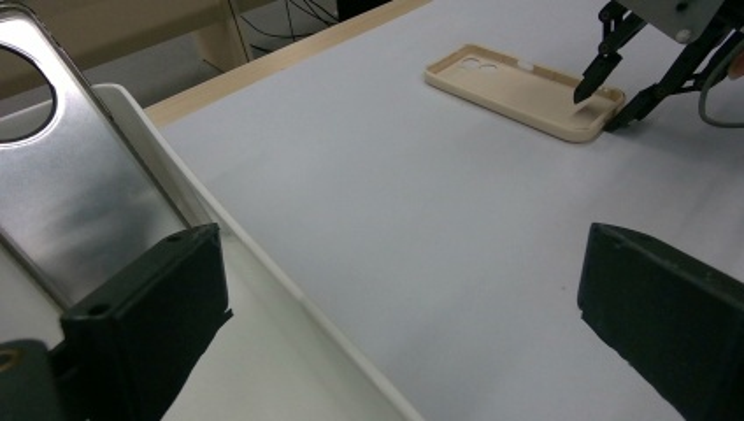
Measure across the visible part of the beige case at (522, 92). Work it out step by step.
Real size ≈ 17.3 cm
Opposite edges: (433, 64), (608, 120)
Size in the image = sqrt((608 - 433)^2 + (120 - 64)^2) = 184 px
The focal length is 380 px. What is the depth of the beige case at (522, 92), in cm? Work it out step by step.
Distance = focal length * real size / size in the image = 380 * 17.3 / 184 = 35.7 cm
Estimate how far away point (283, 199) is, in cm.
28.6
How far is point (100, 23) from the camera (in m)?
1.30
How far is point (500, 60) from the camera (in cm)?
39.6
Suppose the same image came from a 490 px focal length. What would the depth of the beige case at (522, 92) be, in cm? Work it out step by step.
Distance = focal length * real size / size in the image = 490 * 17.3 / 184 = 46.1 cm
